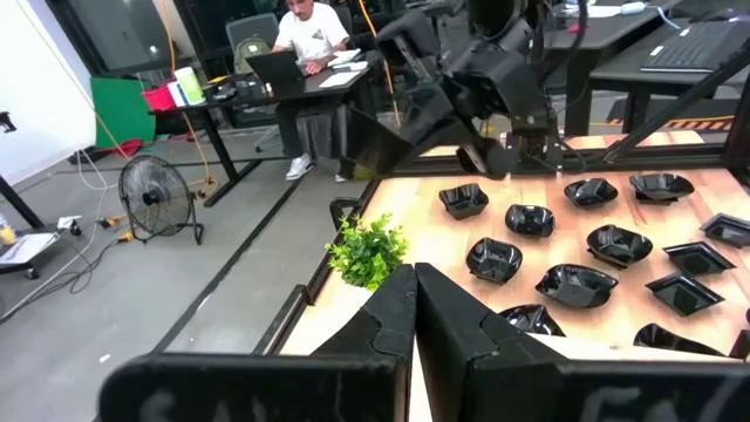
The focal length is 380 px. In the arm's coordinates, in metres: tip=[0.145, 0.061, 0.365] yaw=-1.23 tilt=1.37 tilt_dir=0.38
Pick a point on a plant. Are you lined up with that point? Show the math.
Plant: at (366, 249)
Spot straight below the gripper: below the picture
Offset right in the picture: about -0.075 m
Offset up in the picture: about 0.359 m
Picture right, in the arm's axes = (cos(yaw), sin(yaw)) = (cos(-1.23), sin(-1.23)) = (0.334, -0.942)
Picture up, in the arm's axes = (-sin(yaw), cos(yaw)) = (0.942, 0.334)
Move = offset right * picture right + offset up * picture up = -0.075 * (0.334, -0.942) + 0.359 * (0.942, 0.334) = (0.313, 0.191) m
Goal = tip + move = (0.145, 0.061) + (0.313, 0.191) = (0.458, 0.252) m
Length of the move = sqrt(0.313^2 + 0.191^2) = 0.367 m
Lined up (within 0.02 m)? 0.367 >= 0.02, so no
